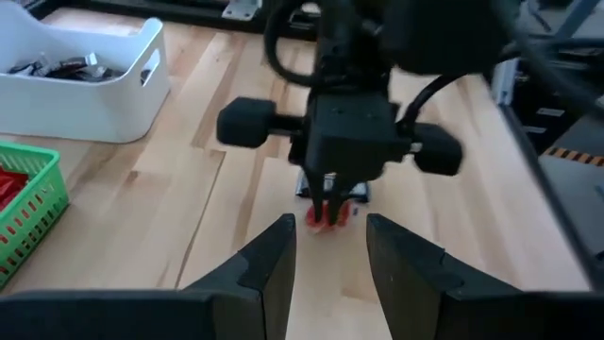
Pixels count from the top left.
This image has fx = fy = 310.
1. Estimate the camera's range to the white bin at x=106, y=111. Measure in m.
roughly 0.294 m
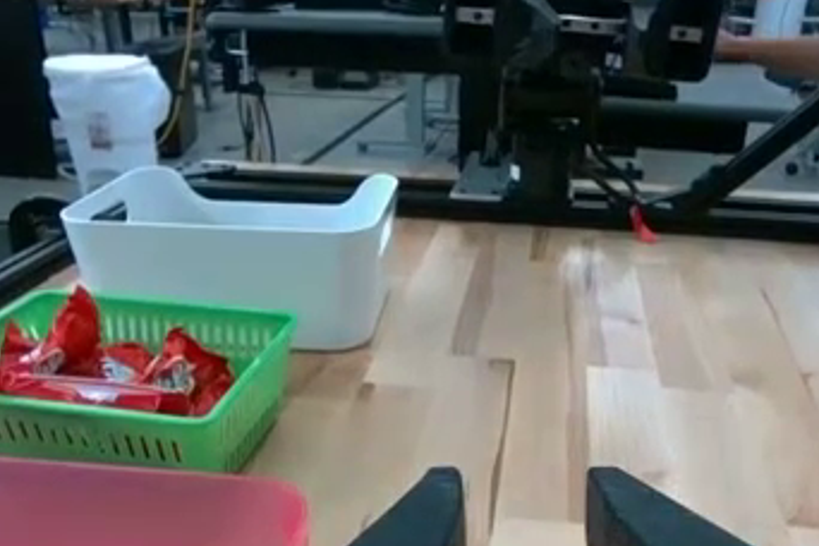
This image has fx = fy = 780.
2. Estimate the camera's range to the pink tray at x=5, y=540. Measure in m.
roughly 0.270 m
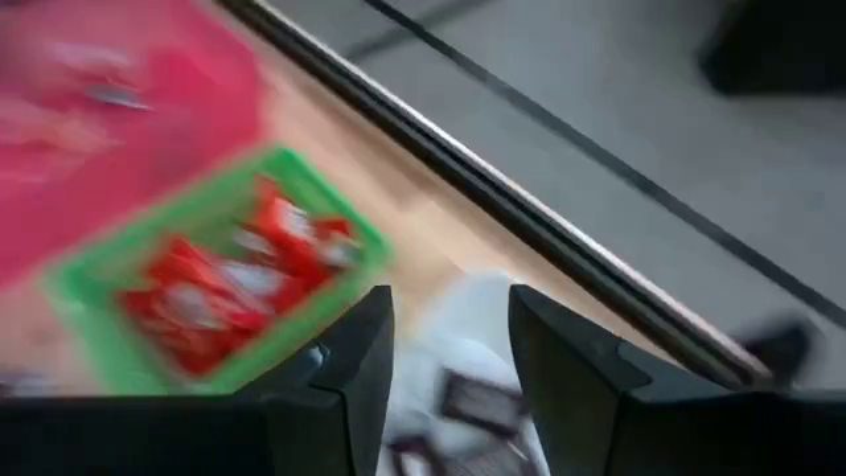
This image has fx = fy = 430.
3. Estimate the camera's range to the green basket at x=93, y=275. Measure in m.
roughly 0.240 m
